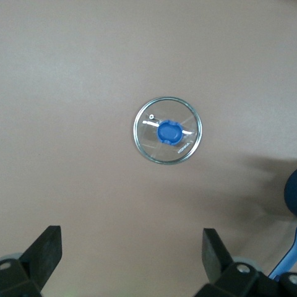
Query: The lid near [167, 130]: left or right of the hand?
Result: right
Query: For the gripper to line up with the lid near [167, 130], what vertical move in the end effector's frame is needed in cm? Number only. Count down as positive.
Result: -7.6
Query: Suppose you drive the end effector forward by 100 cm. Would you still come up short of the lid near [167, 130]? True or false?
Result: False
